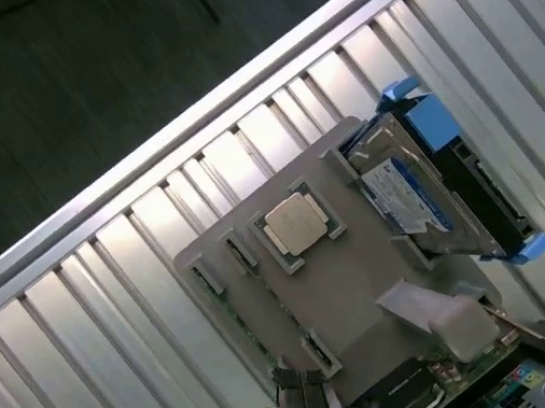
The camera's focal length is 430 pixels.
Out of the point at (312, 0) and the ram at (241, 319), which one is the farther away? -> The point at (312, 0) is farther.
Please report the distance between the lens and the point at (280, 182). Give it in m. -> Approximately 0.374 m.
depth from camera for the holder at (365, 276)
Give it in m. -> It's about 0.366 m away.
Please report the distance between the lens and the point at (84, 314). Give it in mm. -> The depth is 369 mm.
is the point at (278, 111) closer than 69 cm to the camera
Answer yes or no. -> yes
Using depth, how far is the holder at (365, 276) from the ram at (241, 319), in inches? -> Roughly 4.5 in.
